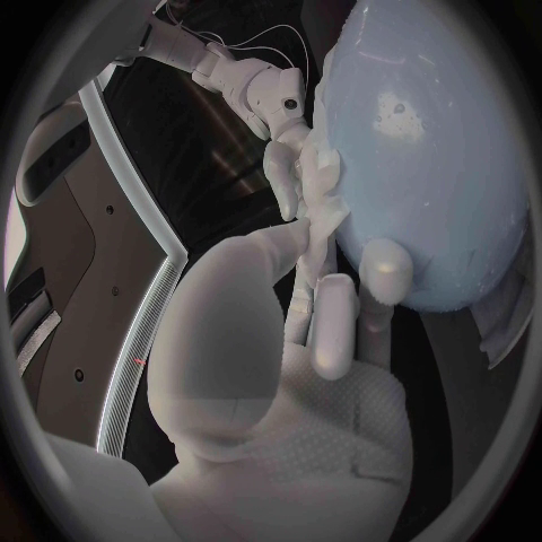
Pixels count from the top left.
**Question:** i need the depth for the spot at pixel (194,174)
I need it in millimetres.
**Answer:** Close to 1036 millimetres.

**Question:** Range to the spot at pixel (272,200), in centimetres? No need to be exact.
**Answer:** Estimated at 115 centimetres.

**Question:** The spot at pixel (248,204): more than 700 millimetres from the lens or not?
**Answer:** yep

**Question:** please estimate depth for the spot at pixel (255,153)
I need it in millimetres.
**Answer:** Approximately 938 millimetres.

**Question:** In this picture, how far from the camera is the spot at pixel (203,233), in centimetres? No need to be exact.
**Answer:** It's 142 centimetres away.

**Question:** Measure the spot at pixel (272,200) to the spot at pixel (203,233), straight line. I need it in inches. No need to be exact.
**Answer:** It's about 29 inches.

